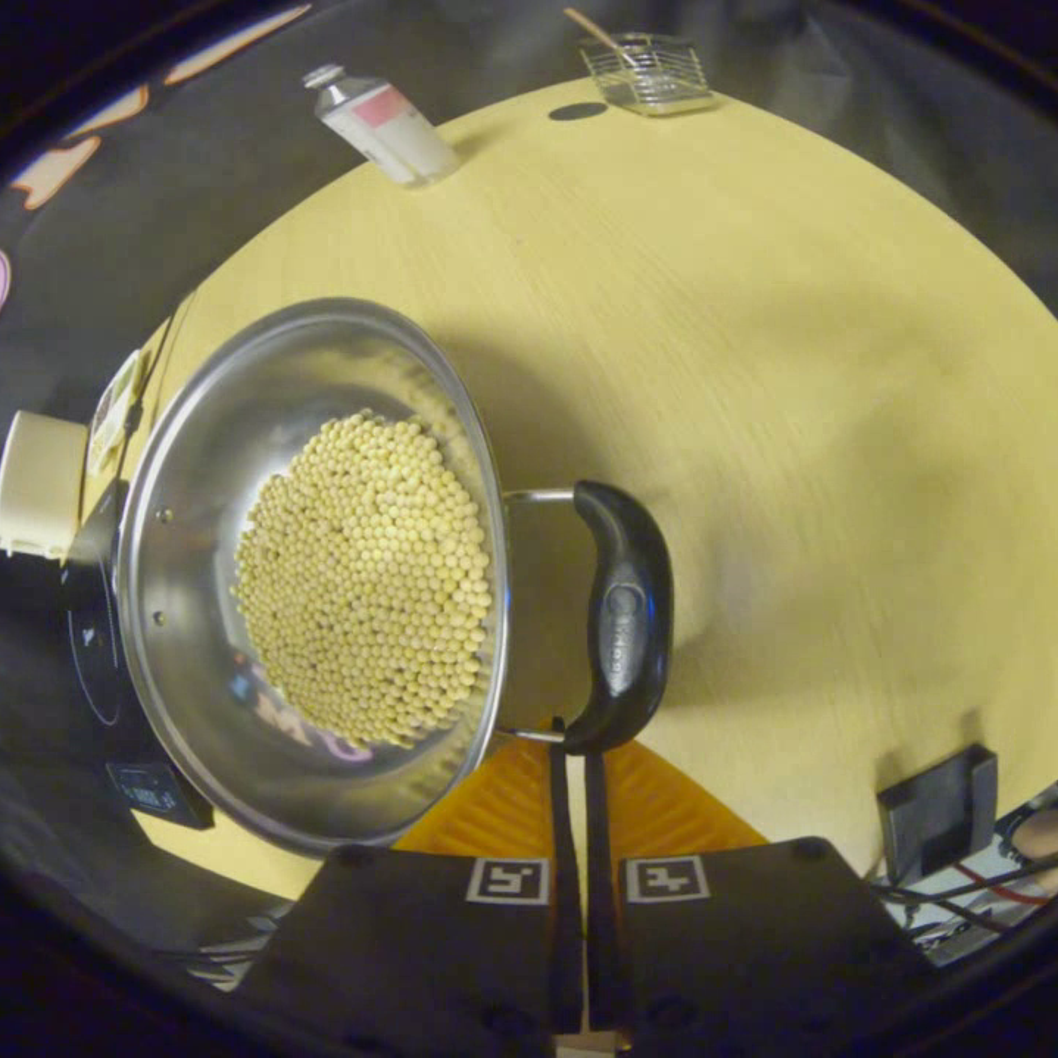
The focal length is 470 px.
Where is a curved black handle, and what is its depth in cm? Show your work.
Location: (639, 614)
Opposite edges: (589, 618), (672, 621)
Size in the image = sqrt((672 - 589)^2 + (621 - 618)^2) = 83 px
True size ≈ 1.9 cm
Distance = focal length * true size / size in the image = 470 * 1.9 / 83 = 10.8 cm
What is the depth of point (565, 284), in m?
0.22
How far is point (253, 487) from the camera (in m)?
0.25
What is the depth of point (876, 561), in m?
0.16
